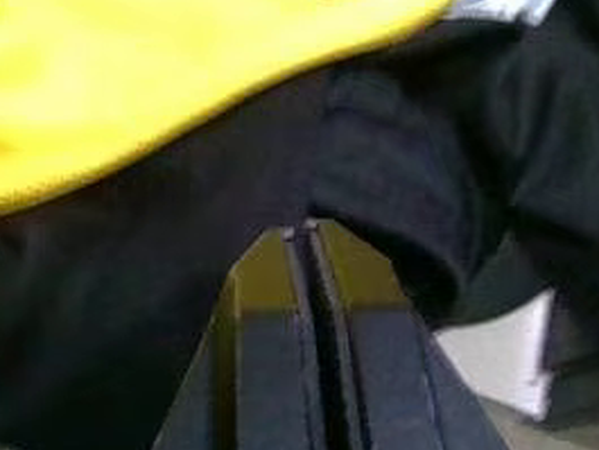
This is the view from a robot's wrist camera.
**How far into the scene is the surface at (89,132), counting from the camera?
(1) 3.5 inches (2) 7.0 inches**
2

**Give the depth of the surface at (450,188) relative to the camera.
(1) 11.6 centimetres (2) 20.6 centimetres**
2

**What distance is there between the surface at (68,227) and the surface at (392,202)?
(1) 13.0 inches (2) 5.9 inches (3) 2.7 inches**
3

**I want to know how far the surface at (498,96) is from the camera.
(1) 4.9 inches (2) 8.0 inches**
2

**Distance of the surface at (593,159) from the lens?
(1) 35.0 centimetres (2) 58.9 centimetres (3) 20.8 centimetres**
3

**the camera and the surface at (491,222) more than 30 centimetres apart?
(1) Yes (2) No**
2

